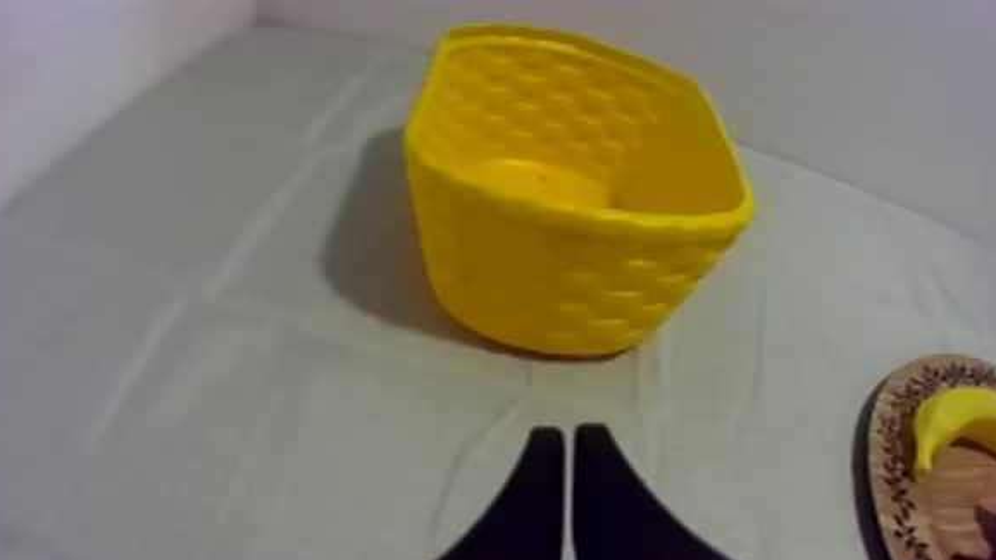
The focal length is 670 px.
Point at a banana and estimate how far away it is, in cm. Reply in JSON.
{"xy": [967, 412], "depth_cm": 39.9}
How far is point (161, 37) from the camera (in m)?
0.492
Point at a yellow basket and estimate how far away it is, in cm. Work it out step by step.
Position in the image: (593, 248)
Endpoints: (406, 141), (721, 254)
Apparent span = √((721 − 406)² + (254 − 141)²) = 335 px
Real span ≈ 17.1 cm
Depth = focal length × real span ÷ apparent span = 670 × 17.1 ÷ 335 = 34.2 cm
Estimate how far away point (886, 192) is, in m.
0.694
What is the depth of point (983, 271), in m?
0.651
